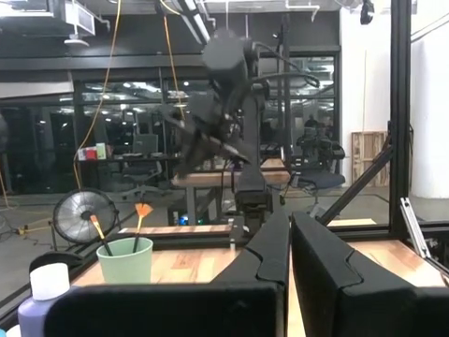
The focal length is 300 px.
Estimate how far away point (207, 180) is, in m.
1.870
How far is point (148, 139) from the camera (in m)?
4.145
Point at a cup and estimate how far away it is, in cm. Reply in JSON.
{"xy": [126, 267], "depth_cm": 45.3}
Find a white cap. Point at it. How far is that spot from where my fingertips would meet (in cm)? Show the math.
Where the fingertips would meet: at (296, 224), depth ≈ 11.0 cm
White cap: at (49, 277), depth ≈ 26.5 cm
Ahead = object depth − fingertip depth = 26.5 − 11.0 = 15.5 cm
Right of the fingertips ≈ -20.4 cm
Down from the fingertips ≈ 7.5 cm
Total distance = √(ahead² + right² + down²) = √(15.5² + (-20.4)² + 7.5²) = 26.7 cm
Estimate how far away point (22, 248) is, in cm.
297.5
